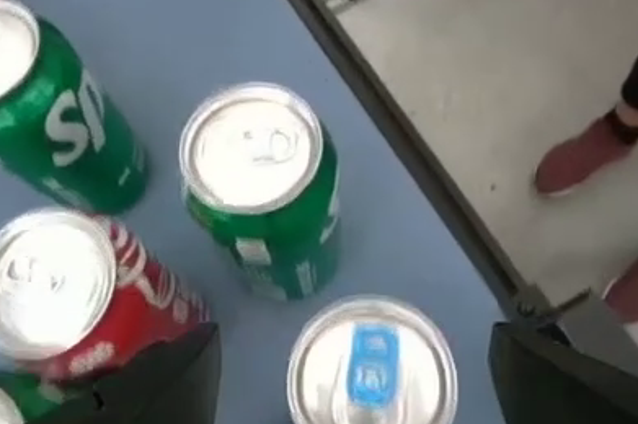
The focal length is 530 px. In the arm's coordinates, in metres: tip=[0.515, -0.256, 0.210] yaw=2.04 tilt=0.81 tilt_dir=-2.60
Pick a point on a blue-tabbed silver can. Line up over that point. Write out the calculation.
Blue-tabbed silver can: pixel (371, 384)
Going straight down, the gripper lands at: (356, 398)
Error right in the image ≈ 0.004 m
Error up in the image ≈ 0.004 m
Image right, in the arm's axes = (cos(yaw), sin(yaw)) = (cos(2.04), sin(2.04)) = (-0.452, 0.892)
Image up, in the arm's axes = (-sin(yaw), cos(yaw)) = (-0.892, -0.452)
Move = error right × image right + error up × image up = 0.004 × (-0.452, 0.892) + 0.004 × (-0.892, -0.452) = (-0.005, 0.002) m
Goal = tip + move = (0.515, -0.256) + (-0.005, 0.002) = (0.510, -0.254) m
Distance to move = √((-0.005)² + 0.002²) = 0.005 m
Lined up already (within 0.02 m)? 0.005 < 0.02, so yes
